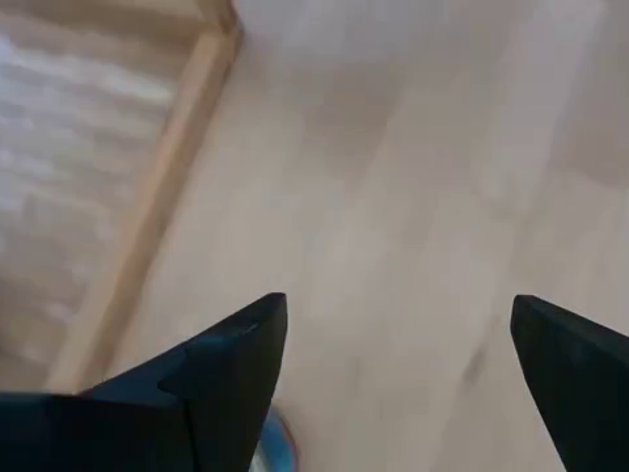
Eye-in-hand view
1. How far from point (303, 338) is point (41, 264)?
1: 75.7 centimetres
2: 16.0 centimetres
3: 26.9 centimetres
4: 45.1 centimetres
2
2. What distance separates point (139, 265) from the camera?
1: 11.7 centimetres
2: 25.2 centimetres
2
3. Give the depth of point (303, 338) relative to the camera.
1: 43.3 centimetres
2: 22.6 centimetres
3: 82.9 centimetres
2
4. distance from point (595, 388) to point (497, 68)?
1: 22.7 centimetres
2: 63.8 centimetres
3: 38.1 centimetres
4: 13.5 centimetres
1
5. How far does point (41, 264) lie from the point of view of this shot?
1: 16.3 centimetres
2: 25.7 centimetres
2
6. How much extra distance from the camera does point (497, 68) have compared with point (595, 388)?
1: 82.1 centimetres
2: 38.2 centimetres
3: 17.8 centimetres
3
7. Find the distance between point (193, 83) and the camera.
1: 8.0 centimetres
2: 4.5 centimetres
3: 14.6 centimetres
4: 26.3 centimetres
4
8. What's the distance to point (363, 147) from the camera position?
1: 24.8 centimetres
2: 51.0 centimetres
1
